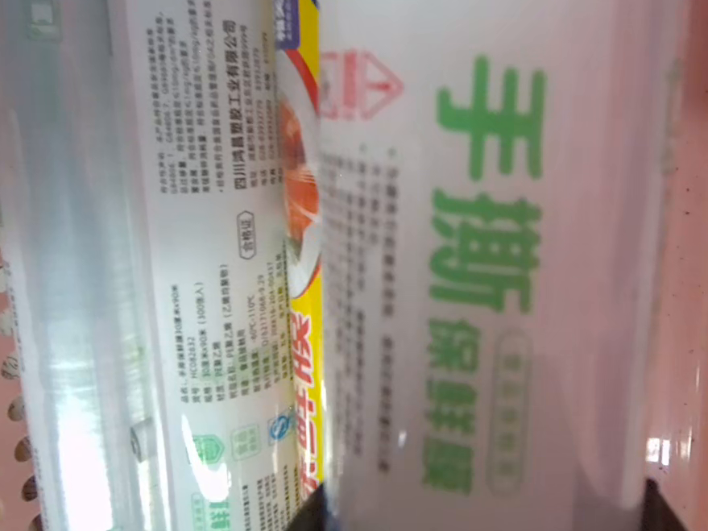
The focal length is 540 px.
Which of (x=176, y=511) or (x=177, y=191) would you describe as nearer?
(x=177, y=191)

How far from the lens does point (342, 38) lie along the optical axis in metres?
0.063

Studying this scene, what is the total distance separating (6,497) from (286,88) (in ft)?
0.554

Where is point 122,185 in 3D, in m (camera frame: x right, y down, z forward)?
(-0.069, -0.025, 0.189)

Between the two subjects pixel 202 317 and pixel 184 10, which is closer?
pixel 184 10

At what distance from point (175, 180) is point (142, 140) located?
1.4 cm

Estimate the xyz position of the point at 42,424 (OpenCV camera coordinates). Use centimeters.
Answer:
(-9.7, 4.6, 21.2)

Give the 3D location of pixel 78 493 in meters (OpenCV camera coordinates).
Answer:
(-0.087, 0.069, 0.216)

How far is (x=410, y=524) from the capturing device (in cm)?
6.6

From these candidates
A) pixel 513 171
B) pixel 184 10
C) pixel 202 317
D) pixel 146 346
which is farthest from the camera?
pixel 146 346

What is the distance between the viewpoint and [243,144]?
0.168 m

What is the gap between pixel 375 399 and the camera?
6.6 centimetres

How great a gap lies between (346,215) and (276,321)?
123 mm

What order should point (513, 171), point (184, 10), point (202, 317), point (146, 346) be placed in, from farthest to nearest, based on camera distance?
point (146, 346) > point (202, 317) > point (184, 10) > point (513, 171)

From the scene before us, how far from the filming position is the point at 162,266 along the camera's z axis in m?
0.176

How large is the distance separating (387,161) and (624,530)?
0.053 meters

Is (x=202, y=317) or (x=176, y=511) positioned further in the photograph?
(x=176, y=511)

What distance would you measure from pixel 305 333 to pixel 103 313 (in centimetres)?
7.0

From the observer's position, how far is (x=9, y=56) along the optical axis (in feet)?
0.587

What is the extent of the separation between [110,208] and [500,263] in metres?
0.162

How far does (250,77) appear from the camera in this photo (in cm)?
16.5

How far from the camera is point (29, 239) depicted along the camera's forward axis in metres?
0.194

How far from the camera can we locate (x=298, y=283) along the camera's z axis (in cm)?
17.0
